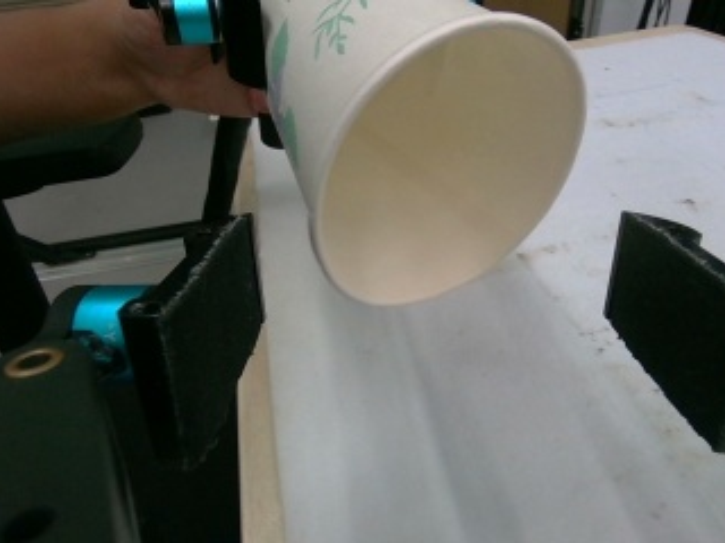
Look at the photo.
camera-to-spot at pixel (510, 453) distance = 0.180 metres
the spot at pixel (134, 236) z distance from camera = 1.513 metres
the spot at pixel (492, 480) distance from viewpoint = 0.173 metres
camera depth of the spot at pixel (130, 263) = 1.437 metres
